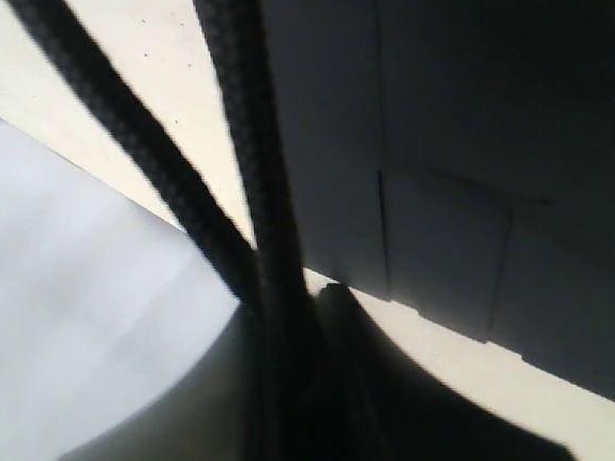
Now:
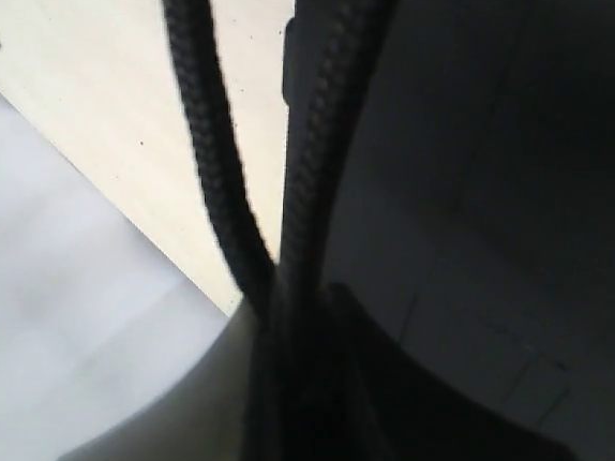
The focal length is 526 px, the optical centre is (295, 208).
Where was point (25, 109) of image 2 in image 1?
[9, 116]
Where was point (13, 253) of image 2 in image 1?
[27, 257]
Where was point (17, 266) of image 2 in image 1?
[33, 268]
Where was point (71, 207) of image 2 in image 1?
[73, 202]
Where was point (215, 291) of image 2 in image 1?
hidden
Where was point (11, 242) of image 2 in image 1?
[23, 247]
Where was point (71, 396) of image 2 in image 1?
[109, 380]
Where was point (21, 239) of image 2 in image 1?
[32, 242]
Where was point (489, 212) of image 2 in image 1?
[413, 45]
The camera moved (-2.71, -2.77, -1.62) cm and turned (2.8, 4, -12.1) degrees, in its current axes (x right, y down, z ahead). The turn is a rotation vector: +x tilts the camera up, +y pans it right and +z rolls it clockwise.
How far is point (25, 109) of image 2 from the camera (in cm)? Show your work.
Same point in image 1: (9, 116)
Lens distortion: small
Corrected for the turn = (9, 116) rotated by (-2.8, -4, 12.1) degrees = (-13, 76)
Parallax in x = -13 - 25 = -38 px
Pixels from centre = -13 - 295 = -308 px
Depth = (focal length * move right - pixels from centre * move ahead) / parallax = (526 * (-2.71) - (-308) * (-1.62)) / (-38) = (-1425.46 - 498.96) / (-38) = -1924.42 / (-38) = 50.6 cm
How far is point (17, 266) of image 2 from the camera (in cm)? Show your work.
Same point in image 1: (33, 268)
Lens distortion: small
Corrected for the turn = (33, 268) rotated by (-2.8, -4, 12.1) degrees = (-26, 234)
Parallax in x = -26 - 17 = -43 px
Pixels from centre = -26 - 295 = -321 px
Depth = (focal length * move right - pixels from centre * move ahead) / parallax = (526 * (-2.71) - (-321) * (-1.62)) / (-43) = (-1425.46 - 520.02) / (-43) = -1945.48 / (-43) = 45.2 cm
